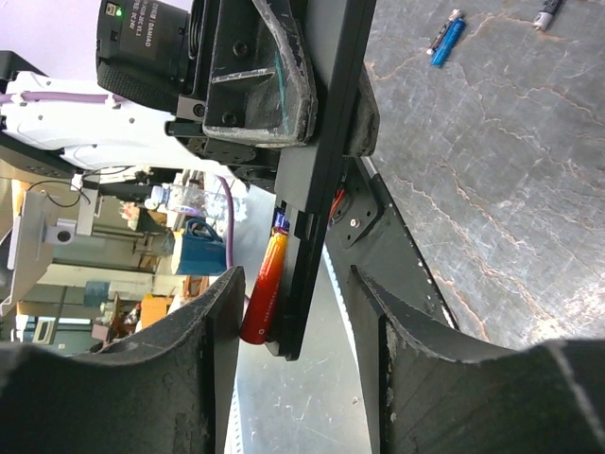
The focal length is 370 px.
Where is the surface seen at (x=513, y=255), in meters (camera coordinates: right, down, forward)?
(0.151, 0.020, 0.260)

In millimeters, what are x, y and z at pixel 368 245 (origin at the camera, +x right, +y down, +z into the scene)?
(73, 19, 401)

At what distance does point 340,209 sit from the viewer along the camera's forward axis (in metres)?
0.45

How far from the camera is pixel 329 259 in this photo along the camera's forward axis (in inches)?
18.31

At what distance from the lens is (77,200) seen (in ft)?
2.44

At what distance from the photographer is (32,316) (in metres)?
4.62

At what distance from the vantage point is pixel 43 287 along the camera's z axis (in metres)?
4.74

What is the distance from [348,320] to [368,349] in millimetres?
310

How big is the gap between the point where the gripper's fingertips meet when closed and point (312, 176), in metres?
0.05

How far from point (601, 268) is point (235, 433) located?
60.4 centimetres

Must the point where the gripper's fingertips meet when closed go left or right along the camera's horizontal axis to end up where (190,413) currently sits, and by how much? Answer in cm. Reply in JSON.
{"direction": "left", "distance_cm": 2.0}

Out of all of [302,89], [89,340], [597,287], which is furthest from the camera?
[89,340]

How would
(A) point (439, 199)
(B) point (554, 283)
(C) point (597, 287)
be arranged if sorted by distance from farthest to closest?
(A) point (439, 199) > (B) point (554, 283) > (C) point (597, 287)

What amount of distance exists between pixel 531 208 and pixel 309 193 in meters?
0.21

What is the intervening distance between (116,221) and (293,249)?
5.75m

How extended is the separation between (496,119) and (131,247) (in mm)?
5672

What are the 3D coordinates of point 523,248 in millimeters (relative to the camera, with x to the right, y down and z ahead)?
(155, 14, 255)

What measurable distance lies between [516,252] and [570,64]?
0.430 ft

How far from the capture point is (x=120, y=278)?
5.17 meters

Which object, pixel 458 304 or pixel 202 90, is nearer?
pixel 202 90

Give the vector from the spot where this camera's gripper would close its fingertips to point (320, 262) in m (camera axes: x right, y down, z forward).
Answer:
(0.028, 0.027, 0.332)

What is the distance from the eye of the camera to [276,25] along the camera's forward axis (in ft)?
0.39

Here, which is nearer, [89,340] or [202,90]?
[202,90]

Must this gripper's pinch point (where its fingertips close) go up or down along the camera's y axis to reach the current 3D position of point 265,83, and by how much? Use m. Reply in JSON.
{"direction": "up", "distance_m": 0.071}

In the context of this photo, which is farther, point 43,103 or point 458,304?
point 43,103

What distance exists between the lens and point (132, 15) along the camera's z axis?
0.696 ft

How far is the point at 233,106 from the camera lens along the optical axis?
0.530ft
